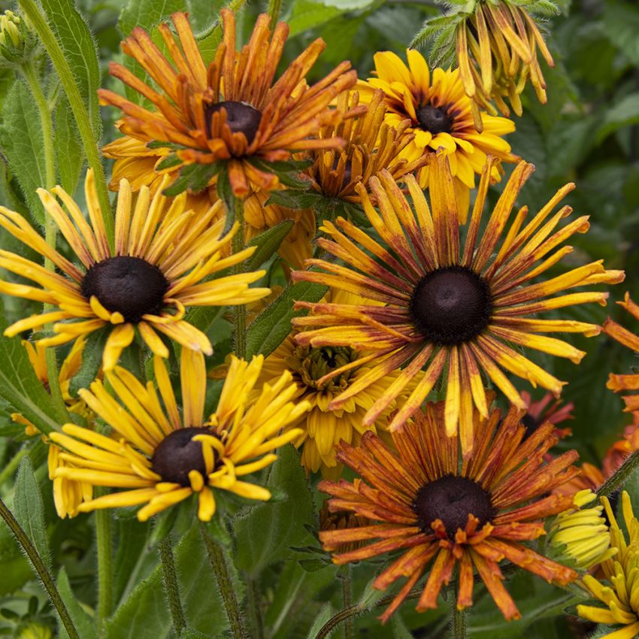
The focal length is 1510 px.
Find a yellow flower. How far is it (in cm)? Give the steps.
Location: (448, 295)
Endpoints: (295, 318), (622, 273)
Size in pixels = √((622 - 295)² + (318 - 273)²) = 330 px
Real size ≈ 8.4 cm
Distance = focal length × real size / size in pixels = 1510 × 8.4 / 330 = 38.4 cm
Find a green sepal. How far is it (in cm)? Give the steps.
Location: (89, 361)
Endpoints: (74, 396), (105, 326)
Size in pixels = √((105 - 74)² + (396 - 326)²) = 77 px
Real size ≈ 1.8 cm
Distance = focal length × real size / size in pixels = 1510 × 1.8 / 77 = 35.3 cm
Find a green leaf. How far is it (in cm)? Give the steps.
Location: (276, 518)
Endpoints: (250, 573), (298, 455)
Size in pixels = √((298 - 250)² + (573 - 455)²) = 127 px
Real size ≈ 3.5 cm
Distance = focal length × real size / size in pixels = 1510 × 3.5 / 127 = 41.6 cm
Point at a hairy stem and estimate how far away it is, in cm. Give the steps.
Location: (48, 219)
Endpoints: (30, 63), (60, 418)
Size in pixels = √((60 - 30)² + (418 - 63)²) = 356 px
Real size ≈ 10.0 cm
Distance = focal length × real size / size in pixels = 1510 × 10.0 / 356 = 42.4 cm
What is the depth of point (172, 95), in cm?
35.3
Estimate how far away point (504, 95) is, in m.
0.403
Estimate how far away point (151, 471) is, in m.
0.346
